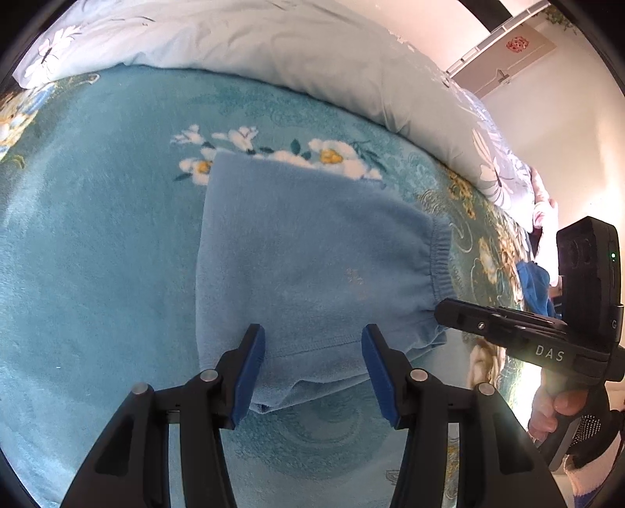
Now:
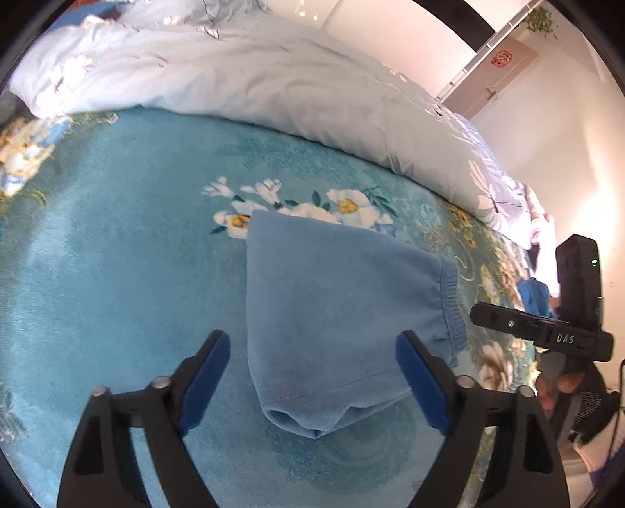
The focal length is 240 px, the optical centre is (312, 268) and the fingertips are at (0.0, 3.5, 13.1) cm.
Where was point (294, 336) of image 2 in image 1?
[242, 292]
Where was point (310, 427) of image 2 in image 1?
[255, 398]
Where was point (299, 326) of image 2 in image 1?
[250, 280]
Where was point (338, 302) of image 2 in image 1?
[302, 256]
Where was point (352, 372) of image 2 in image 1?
[309, 340]
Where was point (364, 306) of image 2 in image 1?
[335, 264]
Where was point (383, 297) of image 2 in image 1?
[359, 255]
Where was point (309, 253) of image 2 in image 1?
[275, 197]
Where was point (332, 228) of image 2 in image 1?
[305, 173]
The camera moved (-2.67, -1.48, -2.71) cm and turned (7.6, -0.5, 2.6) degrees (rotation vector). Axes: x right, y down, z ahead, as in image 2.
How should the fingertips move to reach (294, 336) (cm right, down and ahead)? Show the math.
Same point in image 1: (242, 292)
Lens distortion: small
Without the rotation = (242, 292) rotated by (-7.6, 0.5, -2.6) degrees = (245, 328)
Disparity in x = 245 - 294 = -49 px
Pixels from centre = 245 - 312 = -67 px
Depth = (focal length × move right - pixels from centre × move ahead) / disparity = (240 × (-2.67) - (-67) × (-2.71)) / (-49) = (-640.8 - 181.57) / (-49) = -822.37 / (-49) = 16.8 cm
Right of the camera ≈ -1.3 cm
Down from the camera ≈ 5.0 cm
Offset = (right, down, depth) - fingertips = (-1.3, 5.0, 16.8) - (0.0, 3.5, 13.1) = (-1.3, 1.5, 3.7) cm
Between the fingers? no
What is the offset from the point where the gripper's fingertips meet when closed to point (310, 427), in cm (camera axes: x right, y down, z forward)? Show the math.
Same point in image 1: (255, 398)
Lens distortion: too large to triangulate
Estimated depth ≈ 13.4 cm
Right of the camera ≈ -0.1 cm
Down from the camera ≈ 10.6 cm
Offset = (right, down, depth) - fingertips = (-0.1, 10.6, 13.4) - (0.0, 3.5, 13.1) = (-0.1, 7.1, 0.3) cm
Between the fingers? no
